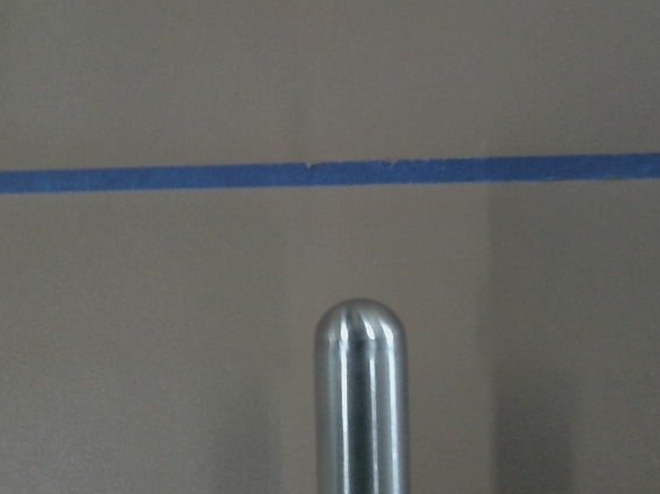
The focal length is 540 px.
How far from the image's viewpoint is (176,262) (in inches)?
9.05

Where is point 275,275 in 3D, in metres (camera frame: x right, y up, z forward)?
(-0.023, -0.012, 0.226)

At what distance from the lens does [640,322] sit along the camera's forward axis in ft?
0.699

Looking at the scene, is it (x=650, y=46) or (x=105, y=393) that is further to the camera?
(x=105, y=393)

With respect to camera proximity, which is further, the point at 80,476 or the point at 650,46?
the point at 80,476

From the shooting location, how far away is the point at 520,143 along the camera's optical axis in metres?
0.214

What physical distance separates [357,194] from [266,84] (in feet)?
0.193

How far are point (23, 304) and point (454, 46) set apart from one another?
0.214m

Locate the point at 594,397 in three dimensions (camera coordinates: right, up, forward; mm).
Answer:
(107, -61, 216)

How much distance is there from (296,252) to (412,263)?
1.89 inches

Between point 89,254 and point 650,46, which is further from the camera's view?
point 89,254

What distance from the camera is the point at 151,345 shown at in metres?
0.233

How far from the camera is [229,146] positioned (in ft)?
0.739

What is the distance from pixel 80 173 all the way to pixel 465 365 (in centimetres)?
18.2

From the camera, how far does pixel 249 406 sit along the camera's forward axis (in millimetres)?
230

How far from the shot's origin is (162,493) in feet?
0.776

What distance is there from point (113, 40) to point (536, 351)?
21.7cm

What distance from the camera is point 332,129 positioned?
221 mm

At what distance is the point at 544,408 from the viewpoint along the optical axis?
0.217 m

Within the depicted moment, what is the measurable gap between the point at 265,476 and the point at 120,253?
115 mm

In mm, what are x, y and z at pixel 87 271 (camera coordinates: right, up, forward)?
(-106, -11, 234)
